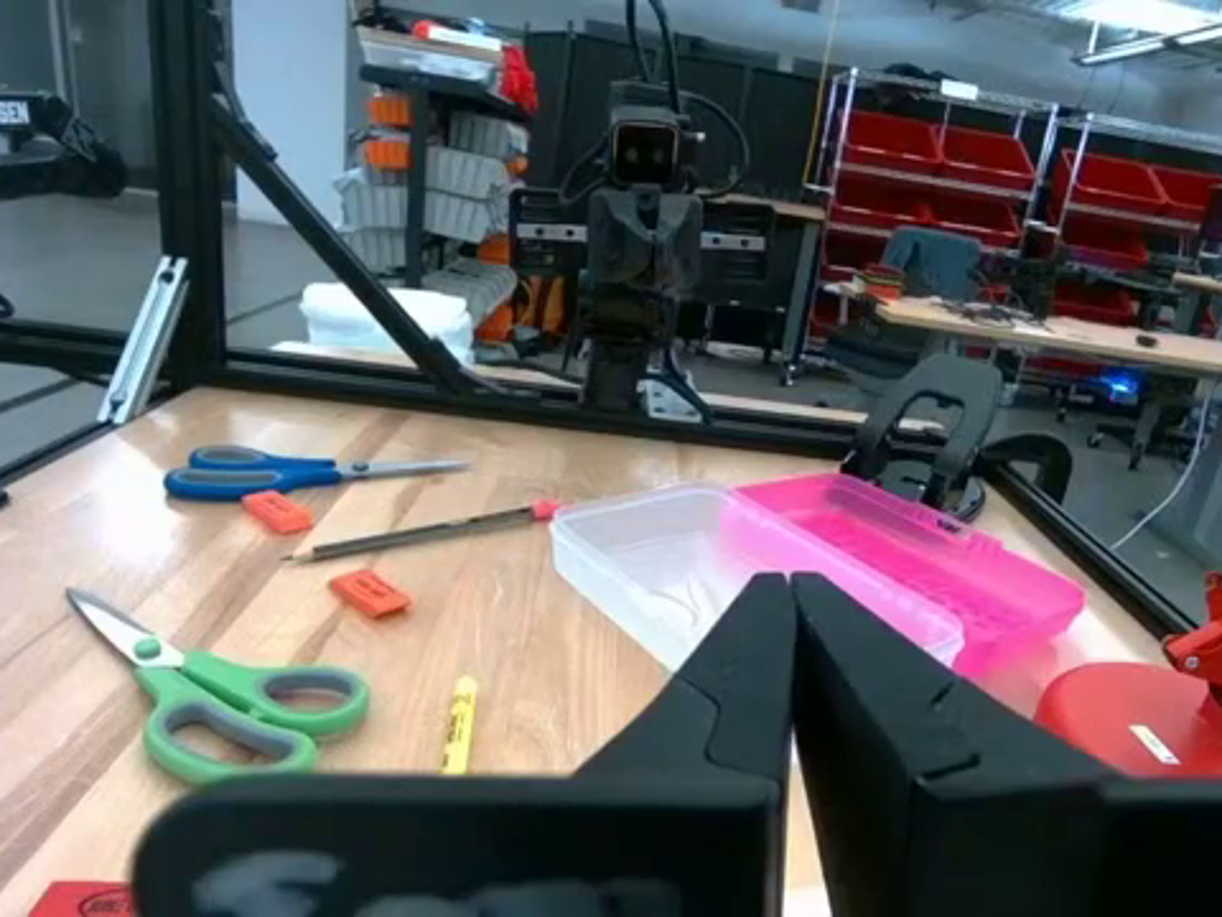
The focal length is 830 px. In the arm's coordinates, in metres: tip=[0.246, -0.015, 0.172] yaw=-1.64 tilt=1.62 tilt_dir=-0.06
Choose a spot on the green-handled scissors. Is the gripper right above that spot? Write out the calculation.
Green-handled scissors: at (210, 691)
Spot straight below the gripper: below the image
Offset right in the image ≈ -0.193 m
Offset up in the image ≈ 0.193 m
Image right, in the arm's axes = (cos(yaw), sin(yaw)) = (cos(-1.64), sin(-1.64)) = (-0.069, -0.998)
Image up, in the arm's axes = (-sin(yaw), cos(yaw)) = (0.998, -0.069)
Move = offset right × image right + offset up × image up = -0.193 × (-0.069, -0.998) + 0.193 × (0.998, -0.069) = (0.206, 0.179) m
Target = tip + move = (0.246, -0.015) + (0.206, 0.179) = (0.452, 0.164) m
Distance to move = √(0.206² + 0.179²) = 0.273 m
Lined up (within 0.02 m)? 0.273 ≥ 0.02, so no
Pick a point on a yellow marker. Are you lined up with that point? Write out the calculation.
Yellow marker: at (459, 729)
Spot straight below the gripper: below the image
Offset right in the image ≈ -0.089 m
Offset up in the image ≈ 0.193 m
Image right, in the arm's axes = (cos(yaw), sin(yaw)) = (cos(-1.64), sin(-1.64)) = (-0.069, -0.998)
Image up, in the arm's axes = (-sin(yaw), cos(yaw)) = (0.998, -0.069)
Move = offset right × image right + offset up × image up = -0.089 × (-0.069, -0.998) + 0.193 × (0.998, -0.069) = (0.199, 0.076) m
Target = tip + move = (0.246, -0.015) + (0.199, 0.076) = (0.445, 0.061) m
Distance to move = √(0.199² + 0.076²) = 0.213 m
Lined up (within 0.02 m)? 0.213 ≥ 0.02, so no
